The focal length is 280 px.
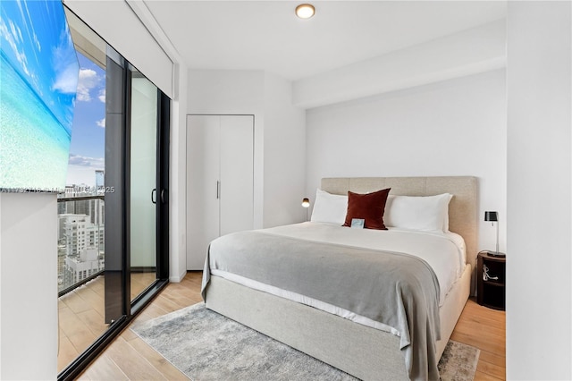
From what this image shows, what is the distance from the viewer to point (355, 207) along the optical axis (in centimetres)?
305

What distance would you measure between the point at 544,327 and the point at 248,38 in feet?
10.3

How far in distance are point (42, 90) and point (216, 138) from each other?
9.25 ft

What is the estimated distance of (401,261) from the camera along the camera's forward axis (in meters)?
1.67

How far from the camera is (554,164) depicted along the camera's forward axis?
411 mm

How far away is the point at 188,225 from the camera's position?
12.0 feet

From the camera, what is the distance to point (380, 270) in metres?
1.61

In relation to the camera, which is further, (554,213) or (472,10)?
(472,10)

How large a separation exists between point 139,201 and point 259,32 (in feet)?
6.88

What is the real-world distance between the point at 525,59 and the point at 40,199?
145 cm

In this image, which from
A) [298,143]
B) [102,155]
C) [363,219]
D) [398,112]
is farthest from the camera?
[298,143]

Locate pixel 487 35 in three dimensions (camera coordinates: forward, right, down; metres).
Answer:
(2.60, 1.87, -1.44)

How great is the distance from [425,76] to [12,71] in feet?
10.9

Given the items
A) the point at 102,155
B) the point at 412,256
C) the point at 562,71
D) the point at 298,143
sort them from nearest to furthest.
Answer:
the point at 562,71 < the point at 412,256 < the point at 102,155 < the point at 298,143

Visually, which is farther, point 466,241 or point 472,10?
point 466,241

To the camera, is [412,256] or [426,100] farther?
[426,100]

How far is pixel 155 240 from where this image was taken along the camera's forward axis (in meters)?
3.23

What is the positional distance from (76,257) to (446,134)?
3.74m

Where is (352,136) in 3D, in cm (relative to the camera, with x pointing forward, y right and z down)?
(393, 93, -76)

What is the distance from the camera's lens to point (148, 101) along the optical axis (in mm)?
3066

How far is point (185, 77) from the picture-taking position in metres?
3.54

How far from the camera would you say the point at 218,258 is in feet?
8.14

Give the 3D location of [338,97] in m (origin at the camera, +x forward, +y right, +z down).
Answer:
(3.82, 0.71, -1.26)
